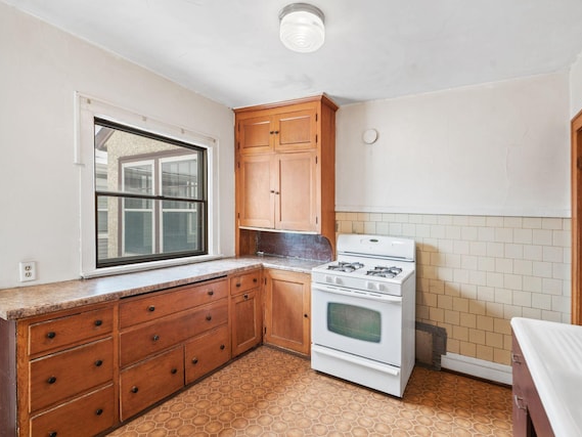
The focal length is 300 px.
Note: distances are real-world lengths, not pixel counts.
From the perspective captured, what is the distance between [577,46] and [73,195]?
3.44m

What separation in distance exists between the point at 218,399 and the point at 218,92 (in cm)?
258

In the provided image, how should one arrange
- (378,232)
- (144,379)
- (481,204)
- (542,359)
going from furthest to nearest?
(378,232)
(481,204)
(144,379)
(542,359)

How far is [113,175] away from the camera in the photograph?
2.46 metres

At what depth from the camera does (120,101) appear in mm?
2324

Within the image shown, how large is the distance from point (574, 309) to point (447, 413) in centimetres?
119

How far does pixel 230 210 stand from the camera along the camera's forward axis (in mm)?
3370

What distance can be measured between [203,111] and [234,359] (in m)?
2.35

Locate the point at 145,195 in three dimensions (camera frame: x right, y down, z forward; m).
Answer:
(-1.23, -0.19, 2.63)

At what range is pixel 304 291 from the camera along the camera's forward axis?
2.81 meters

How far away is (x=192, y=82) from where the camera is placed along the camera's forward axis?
8.81 ft

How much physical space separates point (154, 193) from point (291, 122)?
56.6 inches

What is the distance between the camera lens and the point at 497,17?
5.45 feet

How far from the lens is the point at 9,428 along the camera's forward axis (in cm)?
155

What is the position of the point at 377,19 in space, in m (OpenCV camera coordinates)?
(0.50, -1.13, 1.71)

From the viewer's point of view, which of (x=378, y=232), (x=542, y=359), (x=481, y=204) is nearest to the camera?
(x=542, y=359)

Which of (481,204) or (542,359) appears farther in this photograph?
(481,204)

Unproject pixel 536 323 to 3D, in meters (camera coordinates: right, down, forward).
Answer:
(1.19, 0.51, 1.42)

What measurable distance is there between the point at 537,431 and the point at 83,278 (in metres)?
2.52

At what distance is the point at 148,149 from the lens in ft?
9.03

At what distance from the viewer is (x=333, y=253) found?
10.3ft

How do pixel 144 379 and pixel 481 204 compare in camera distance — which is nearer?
pixel 144 379

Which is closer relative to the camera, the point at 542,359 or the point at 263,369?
the point at 542,359
